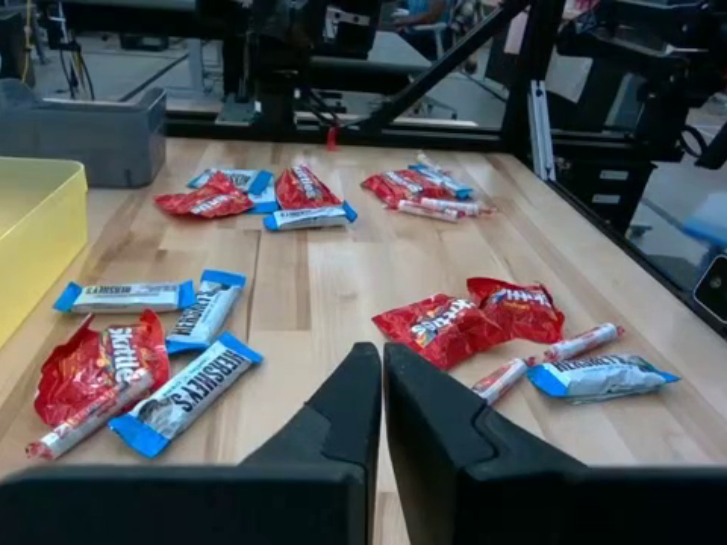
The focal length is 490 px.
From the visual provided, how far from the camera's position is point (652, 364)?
0.352 m

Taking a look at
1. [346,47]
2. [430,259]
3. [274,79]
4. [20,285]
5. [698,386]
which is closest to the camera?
[20,285]

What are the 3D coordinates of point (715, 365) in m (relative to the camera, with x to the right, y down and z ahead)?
(0.250, 0.066, 0.359)

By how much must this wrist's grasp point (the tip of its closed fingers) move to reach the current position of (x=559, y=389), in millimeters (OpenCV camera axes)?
(116, 52, 197)

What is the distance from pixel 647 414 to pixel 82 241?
1.447 feet

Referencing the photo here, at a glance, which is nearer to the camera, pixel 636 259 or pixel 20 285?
pixel 20 285

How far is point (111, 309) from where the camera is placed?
332 mm

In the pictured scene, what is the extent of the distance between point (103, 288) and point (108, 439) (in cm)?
13.5

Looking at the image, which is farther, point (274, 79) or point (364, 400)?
point (274, 79)

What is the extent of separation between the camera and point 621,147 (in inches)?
30.70

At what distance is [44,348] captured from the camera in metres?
0.300

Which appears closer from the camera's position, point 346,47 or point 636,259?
point 636,259

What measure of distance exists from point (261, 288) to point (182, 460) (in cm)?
16.4

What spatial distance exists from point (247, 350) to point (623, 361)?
24.6 cm

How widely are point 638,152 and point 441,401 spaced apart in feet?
2.788

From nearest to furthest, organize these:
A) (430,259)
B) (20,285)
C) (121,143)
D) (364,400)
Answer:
(364,400)
(20,285)
(430,259)
(121,143)

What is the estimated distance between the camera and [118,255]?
40.4 cm

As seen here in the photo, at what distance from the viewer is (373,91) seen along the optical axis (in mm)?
1039

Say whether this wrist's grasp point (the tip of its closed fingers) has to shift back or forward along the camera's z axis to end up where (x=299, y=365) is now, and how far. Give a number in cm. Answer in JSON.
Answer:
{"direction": "forward", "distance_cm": 20.4}

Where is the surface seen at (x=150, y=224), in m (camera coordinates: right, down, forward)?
(-0.202, -0.045, 0.455)

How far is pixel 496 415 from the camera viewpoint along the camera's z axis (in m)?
0.072

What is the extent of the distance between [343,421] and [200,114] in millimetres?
739

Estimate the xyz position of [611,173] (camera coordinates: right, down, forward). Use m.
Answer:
(0.388, -0.156, 0.791)

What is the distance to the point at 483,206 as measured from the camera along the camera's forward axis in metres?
0.560

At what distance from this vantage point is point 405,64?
3.383 ft

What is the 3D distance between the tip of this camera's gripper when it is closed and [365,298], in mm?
277

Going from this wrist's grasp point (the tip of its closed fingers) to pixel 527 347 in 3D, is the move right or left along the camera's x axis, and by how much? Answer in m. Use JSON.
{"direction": "right", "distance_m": 0.112}
